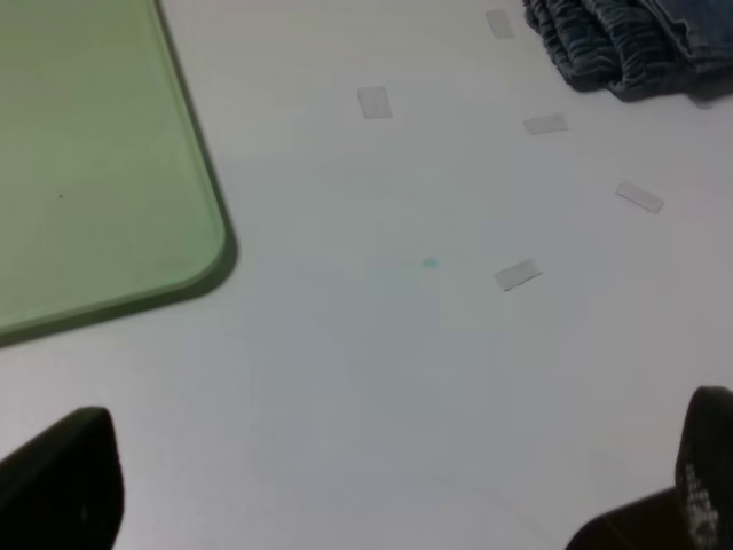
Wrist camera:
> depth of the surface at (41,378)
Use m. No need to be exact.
0.36
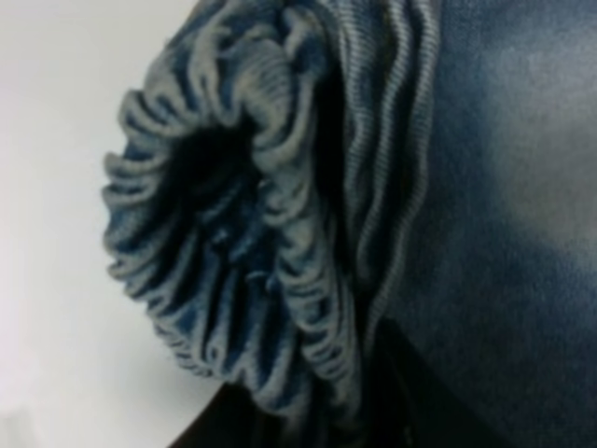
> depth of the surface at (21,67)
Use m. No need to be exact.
0.18
